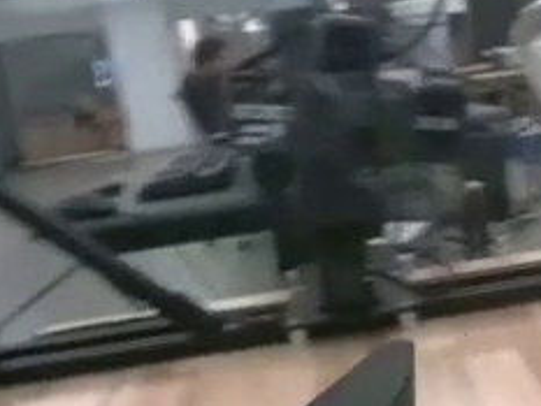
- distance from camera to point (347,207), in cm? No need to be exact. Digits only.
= 70
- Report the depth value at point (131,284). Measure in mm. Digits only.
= 755
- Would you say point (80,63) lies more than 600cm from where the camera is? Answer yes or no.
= No
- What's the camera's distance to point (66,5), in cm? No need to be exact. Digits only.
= 409
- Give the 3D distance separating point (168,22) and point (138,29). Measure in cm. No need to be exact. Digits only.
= 16
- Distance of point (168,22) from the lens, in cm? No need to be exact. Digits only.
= 416
